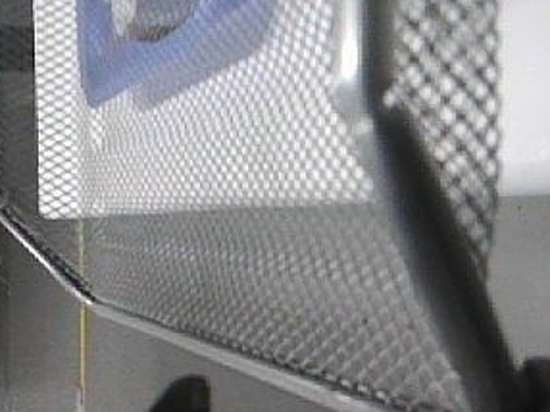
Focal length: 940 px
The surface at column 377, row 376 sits 168 mm from the camera.
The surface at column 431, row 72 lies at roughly 149 mm from the camera.
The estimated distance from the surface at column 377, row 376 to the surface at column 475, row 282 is 71 mm.
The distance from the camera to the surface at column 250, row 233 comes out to 280 mm.
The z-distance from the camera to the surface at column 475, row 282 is 101 mm.
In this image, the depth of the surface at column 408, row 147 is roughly 95 mm.
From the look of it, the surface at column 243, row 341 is 235 mm from the camera.
